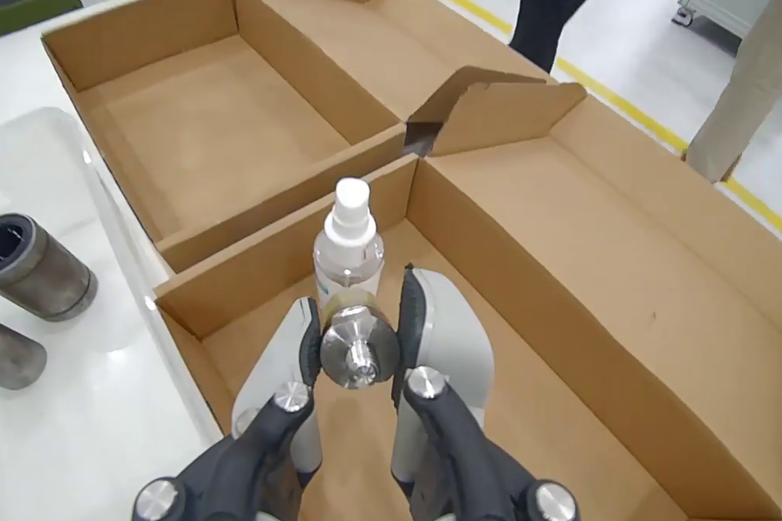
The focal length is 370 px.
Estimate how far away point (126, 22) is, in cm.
36.7
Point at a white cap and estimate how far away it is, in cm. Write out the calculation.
Position in the image: (349, 225)
Endpoints: (350, 178), (350, 256)
Apparent span = 256 - 178 = 78 px
Actual span ≈ 3.8 cm
Distance from the camera = focal length × actual span / apparent span = 370 × 3.8 / 78 = 18.0 cm
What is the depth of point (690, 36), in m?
1.66
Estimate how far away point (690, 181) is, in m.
0.33
